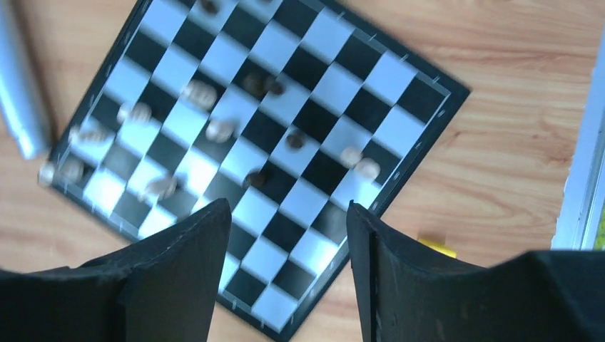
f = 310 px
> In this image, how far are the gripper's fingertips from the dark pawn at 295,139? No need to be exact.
12 cm
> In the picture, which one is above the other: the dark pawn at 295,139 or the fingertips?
the dark pawn at 295,139
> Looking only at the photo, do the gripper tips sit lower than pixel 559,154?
yes
